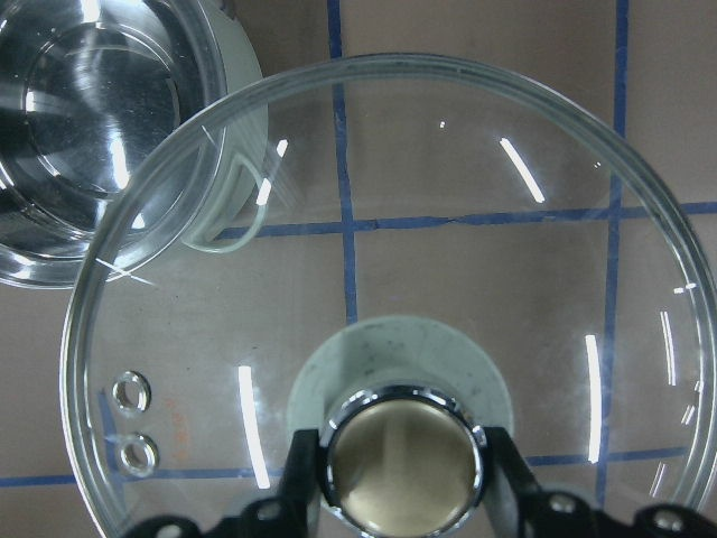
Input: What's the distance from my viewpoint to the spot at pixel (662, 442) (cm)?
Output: 48.4cm
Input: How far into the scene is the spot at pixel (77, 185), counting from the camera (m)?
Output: 0.419m
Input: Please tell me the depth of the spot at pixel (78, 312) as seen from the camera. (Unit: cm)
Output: 19.3cm
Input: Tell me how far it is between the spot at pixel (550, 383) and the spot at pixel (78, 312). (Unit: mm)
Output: 404mm
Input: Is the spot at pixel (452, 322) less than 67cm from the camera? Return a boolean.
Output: True
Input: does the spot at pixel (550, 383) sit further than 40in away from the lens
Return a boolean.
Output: False
